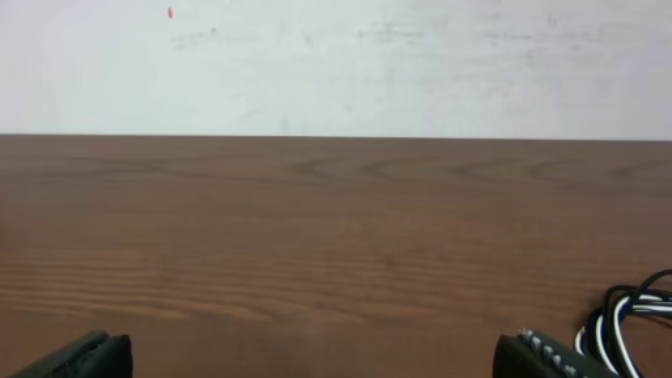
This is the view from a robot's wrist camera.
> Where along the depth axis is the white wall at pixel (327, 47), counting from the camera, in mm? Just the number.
561
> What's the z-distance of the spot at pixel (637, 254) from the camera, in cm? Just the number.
39.3
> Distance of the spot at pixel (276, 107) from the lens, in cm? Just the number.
59.9
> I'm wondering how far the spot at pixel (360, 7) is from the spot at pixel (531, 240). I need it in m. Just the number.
0.341
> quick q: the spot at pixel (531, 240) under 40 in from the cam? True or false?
True
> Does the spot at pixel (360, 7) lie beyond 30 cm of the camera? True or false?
True
